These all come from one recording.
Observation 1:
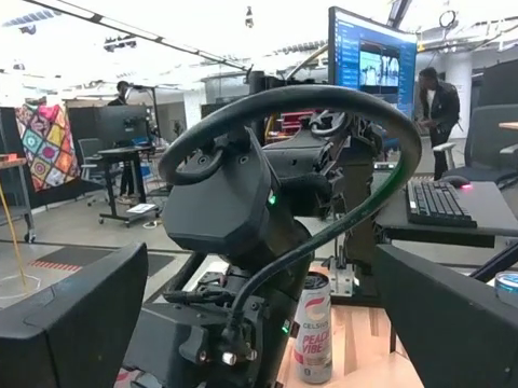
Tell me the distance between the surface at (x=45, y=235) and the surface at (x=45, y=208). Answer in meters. about 1.37 meters
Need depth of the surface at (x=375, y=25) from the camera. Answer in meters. about 1.11 meters
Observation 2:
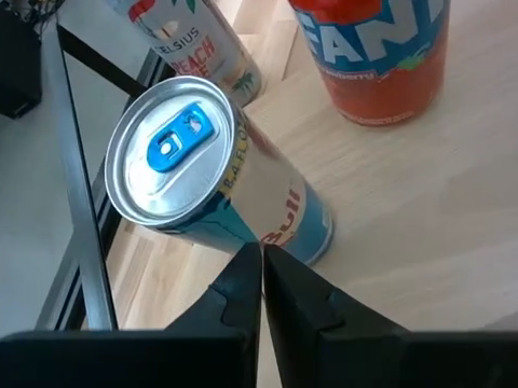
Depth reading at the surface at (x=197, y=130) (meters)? about 0.11 meters
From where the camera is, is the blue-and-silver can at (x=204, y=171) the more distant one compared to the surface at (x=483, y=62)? no
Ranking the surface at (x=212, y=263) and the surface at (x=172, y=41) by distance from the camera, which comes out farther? the surface at (x=212, y=263)
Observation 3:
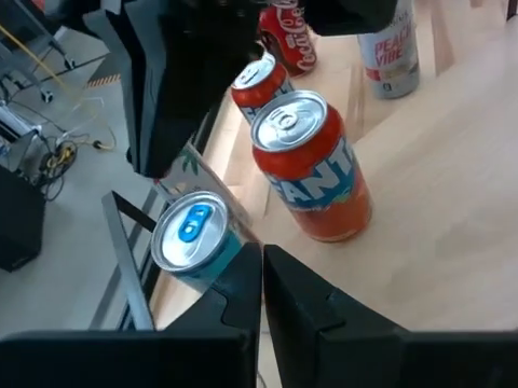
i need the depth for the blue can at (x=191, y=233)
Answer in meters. about 0.19 meters
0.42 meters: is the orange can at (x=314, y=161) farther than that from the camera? no
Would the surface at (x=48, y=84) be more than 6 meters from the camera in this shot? no
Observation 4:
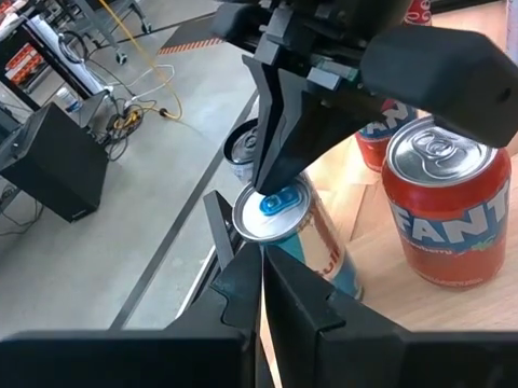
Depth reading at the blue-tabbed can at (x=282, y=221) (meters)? about 0.20 meters
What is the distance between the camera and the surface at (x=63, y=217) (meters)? about 2.22 meters
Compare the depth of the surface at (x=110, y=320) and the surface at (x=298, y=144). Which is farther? the surface at (x=110, y=320)
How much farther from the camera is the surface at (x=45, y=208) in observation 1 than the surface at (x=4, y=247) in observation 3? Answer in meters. 3.17 meters
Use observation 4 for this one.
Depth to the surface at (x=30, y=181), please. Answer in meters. about 1.96 meters
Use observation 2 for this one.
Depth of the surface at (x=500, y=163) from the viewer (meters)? about 0.19 meters
